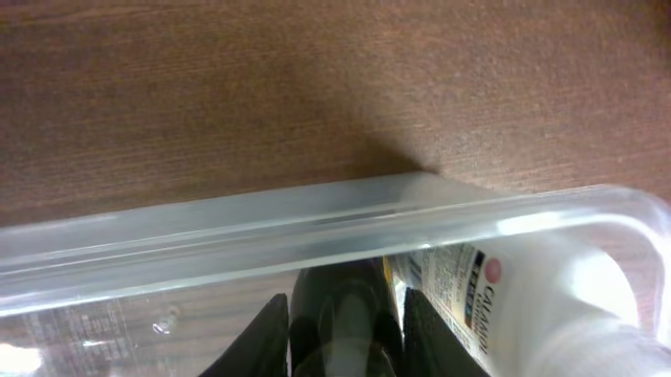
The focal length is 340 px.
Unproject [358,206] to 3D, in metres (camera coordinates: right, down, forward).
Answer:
(0.012, 0.009, 0.160)

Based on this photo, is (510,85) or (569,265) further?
(510,85)

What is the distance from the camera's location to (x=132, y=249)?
0.509 ft

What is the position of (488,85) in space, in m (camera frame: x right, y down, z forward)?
(0.075, -0.049, 0.163)

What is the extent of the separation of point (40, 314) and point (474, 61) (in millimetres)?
237

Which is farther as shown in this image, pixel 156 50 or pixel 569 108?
pixel 569 108

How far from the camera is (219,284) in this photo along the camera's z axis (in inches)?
6.58

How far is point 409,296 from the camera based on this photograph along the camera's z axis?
0.09 m

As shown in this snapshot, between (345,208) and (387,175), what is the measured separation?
27mm

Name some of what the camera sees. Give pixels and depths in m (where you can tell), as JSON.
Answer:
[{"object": "dark bottle", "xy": [341, 313]}, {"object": "white calamine bottle", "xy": [524, 304], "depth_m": 0.081}]

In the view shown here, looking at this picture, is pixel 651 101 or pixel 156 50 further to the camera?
pixel 651 101

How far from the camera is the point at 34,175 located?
14.6 centimetres

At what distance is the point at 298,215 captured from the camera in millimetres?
160

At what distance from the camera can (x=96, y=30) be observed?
138 mm

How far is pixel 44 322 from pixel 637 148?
0.31 m

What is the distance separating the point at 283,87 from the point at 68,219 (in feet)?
0.37

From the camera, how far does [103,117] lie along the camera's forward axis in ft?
0.47

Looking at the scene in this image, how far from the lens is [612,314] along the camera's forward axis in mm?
72
